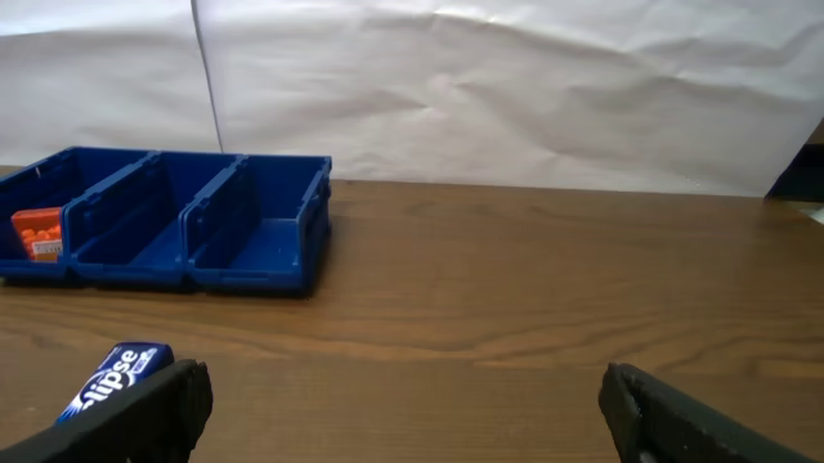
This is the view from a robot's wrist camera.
Nudging the orange box at 35,223 so it sits nearer the image's vertical centre line means moving it which way, right or left? Format: JSON

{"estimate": "right"}

In the camera image, which side of the blue pack at 135,359, right or left, is the one farther from the gripper? Format: JSON

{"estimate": "left"}

